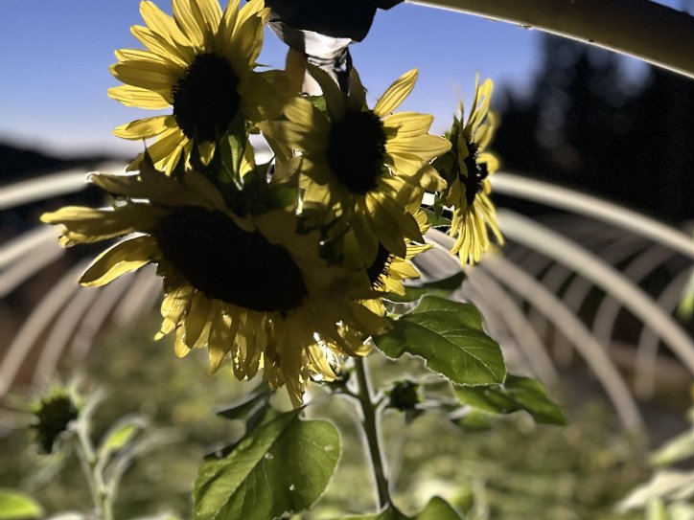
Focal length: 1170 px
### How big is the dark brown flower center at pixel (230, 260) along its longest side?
8cm.

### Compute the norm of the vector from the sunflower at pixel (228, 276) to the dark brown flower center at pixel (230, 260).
1cm.

